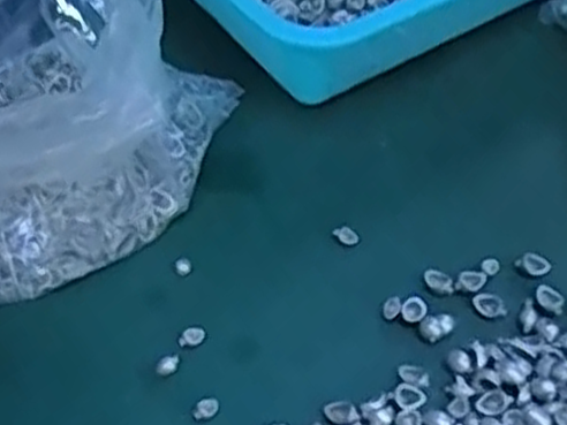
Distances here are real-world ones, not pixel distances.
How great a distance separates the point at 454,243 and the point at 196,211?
12.2 cm

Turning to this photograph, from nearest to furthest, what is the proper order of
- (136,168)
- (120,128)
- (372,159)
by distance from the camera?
(120,128)
(136,168)
(372,159)

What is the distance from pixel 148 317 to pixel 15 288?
0.063 meters

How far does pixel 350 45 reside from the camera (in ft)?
1.453

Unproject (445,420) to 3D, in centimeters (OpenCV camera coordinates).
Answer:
(6.4, 8.3, 37.7)

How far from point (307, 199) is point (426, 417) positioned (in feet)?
0.406

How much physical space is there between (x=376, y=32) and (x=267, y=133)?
0.079 m

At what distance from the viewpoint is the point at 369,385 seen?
1.256 ft

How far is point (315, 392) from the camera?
381mm

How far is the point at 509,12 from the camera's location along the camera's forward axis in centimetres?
53.6

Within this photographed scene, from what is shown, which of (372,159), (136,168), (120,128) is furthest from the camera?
(372,159)

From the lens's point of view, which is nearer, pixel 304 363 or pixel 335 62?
pixel 304 363

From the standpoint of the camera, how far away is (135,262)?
42.8 centimetres

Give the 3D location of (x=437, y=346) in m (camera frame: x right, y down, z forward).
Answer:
(0.065, 0.057, 0.400)

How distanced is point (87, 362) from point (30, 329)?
32 millimetres

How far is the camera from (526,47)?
529 millimetres

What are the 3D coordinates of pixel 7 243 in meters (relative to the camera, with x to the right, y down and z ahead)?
(-0.126, 0.014, 0.411)

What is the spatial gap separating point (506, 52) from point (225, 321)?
0.238 meters

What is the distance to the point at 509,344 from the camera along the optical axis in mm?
399

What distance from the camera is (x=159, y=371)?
1.272ft

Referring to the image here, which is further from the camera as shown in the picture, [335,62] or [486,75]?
[486,75]

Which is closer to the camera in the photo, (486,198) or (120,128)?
(120,128)

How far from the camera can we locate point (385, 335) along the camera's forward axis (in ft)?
1.317
